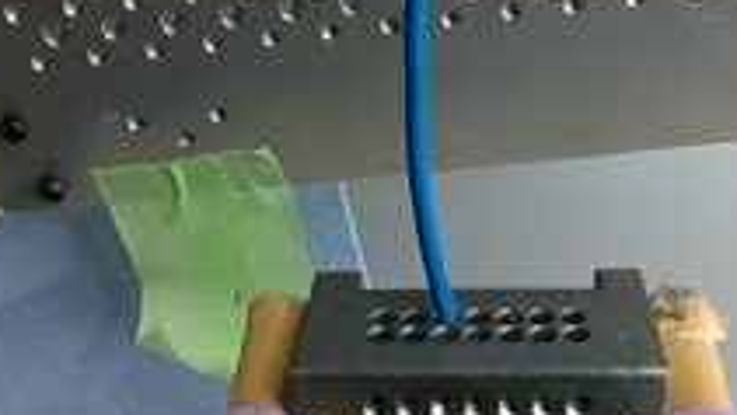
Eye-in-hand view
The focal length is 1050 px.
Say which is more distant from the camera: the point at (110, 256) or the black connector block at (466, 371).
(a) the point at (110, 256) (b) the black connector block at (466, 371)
(a)

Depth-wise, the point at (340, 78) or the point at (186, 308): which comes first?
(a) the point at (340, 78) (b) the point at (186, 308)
(a)

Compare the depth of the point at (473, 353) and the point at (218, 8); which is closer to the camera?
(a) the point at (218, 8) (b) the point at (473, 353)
(b)

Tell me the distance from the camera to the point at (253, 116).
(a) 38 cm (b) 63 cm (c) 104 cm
(a)

